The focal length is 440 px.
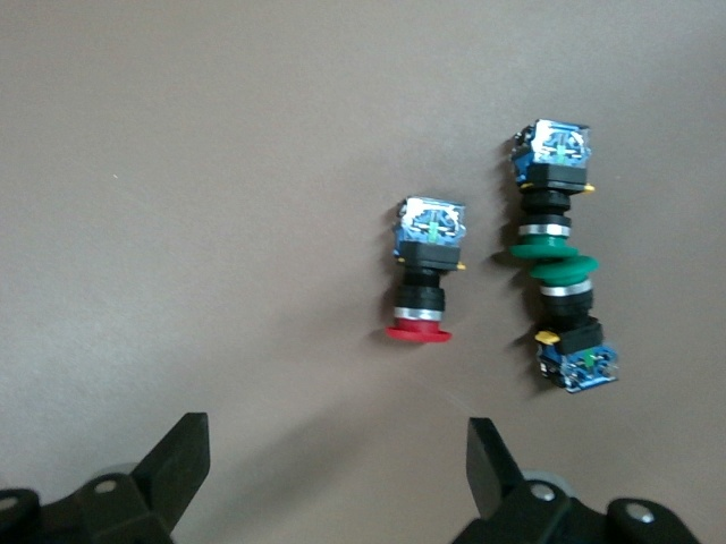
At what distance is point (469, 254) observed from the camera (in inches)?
10.86

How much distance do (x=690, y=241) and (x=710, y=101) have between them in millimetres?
95

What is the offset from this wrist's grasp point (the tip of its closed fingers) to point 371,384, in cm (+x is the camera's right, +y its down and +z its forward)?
(1.3, 0.4, 10.8)

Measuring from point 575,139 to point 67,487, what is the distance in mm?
354

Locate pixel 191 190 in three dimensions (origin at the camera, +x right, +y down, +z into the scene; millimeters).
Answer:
(-100, -49, 251)

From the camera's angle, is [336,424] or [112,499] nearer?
[112,499]

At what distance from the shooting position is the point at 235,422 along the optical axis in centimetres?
26.2

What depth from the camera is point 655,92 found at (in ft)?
0.940

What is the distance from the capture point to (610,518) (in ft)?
0.320

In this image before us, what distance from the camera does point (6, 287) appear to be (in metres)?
0.240

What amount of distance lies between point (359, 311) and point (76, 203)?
17.0cm

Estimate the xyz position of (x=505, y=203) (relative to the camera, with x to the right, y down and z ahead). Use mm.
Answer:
(87, -46, 277)

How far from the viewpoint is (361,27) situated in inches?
10.17

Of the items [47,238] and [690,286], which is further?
[690,286]

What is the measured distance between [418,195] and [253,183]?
3.86 inches

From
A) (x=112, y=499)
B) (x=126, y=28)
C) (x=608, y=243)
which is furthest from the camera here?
(x=608, y=243)

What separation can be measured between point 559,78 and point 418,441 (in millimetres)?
247

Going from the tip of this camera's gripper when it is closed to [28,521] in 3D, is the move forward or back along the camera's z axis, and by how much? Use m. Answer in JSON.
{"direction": "back", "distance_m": 0.069}

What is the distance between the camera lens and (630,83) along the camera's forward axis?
0.284 m

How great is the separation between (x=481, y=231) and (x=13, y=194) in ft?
0.880

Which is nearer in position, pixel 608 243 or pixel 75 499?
pixel 75 499

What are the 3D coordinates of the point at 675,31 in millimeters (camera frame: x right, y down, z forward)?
(202, -161, 286)

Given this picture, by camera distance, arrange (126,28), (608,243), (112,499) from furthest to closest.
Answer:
(608,243), (126,28), (112,499)

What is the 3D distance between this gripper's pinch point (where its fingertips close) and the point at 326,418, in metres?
0.109

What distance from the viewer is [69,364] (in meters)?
0.247

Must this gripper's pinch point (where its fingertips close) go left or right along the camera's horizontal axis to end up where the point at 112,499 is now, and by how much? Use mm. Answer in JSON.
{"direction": "left", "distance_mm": 48}

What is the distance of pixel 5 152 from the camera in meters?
0.236
